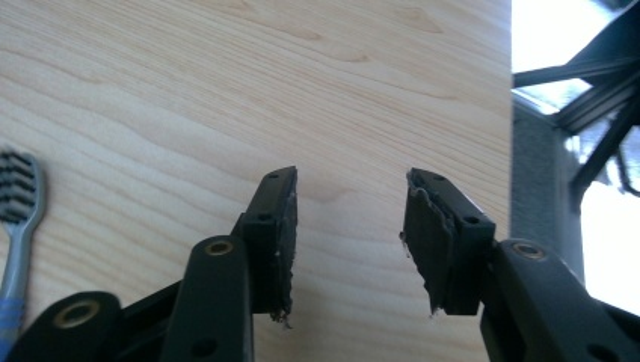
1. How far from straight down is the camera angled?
30 deg
